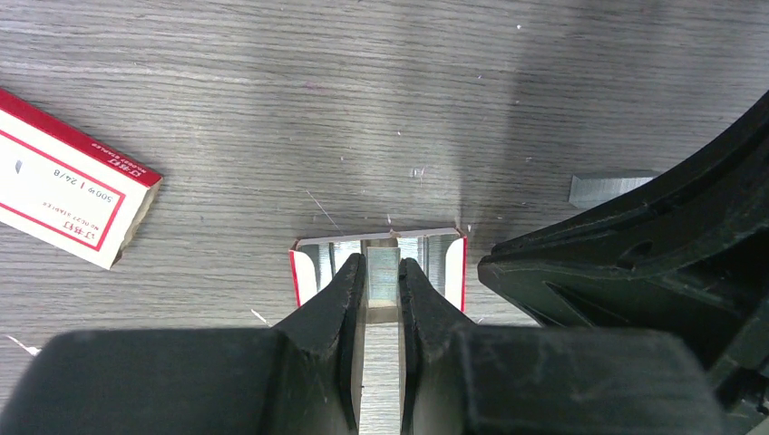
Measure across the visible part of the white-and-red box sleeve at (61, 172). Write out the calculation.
True size ≈ 4.2 cm
Opposite edges: (29, 233), (83, 133)
Size in the image = sqrt((83 - 29)^2 + (233 - 133)^2) = 114 px
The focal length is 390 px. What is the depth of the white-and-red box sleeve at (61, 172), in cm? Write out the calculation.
Depth = focal length * true size / size in the image = 390 * 4.2 / 114 = 14.4 cm
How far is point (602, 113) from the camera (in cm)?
15.3
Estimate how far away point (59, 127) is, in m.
0.132
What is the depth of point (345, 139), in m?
0.148
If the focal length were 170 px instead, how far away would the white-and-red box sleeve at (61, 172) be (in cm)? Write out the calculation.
Depth = focal length * true size / size in the image = 170 * 4.2 / 114 = 6.3 cm
